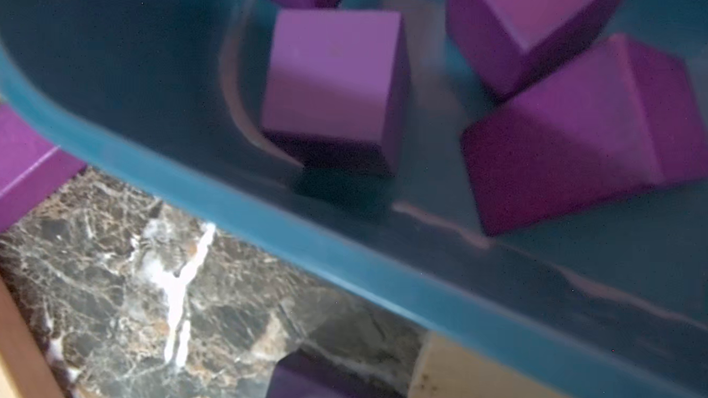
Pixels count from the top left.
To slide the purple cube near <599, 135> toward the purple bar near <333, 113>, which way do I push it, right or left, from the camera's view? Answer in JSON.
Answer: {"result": "left"}
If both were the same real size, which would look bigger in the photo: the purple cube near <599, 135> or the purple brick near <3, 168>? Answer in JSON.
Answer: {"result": "the purple cube"}
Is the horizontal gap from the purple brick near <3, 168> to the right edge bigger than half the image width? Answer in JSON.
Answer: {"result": "yes"}
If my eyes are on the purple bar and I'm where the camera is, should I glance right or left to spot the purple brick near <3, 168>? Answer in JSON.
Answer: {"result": "left"}
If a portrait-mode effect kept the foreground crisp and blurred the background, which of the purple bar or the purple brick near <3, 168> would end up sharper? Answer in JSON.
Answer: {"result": "the purple bar"}
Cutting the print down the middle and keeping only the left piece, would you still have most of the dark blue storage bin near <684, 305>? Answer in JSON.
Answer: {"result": "no"}
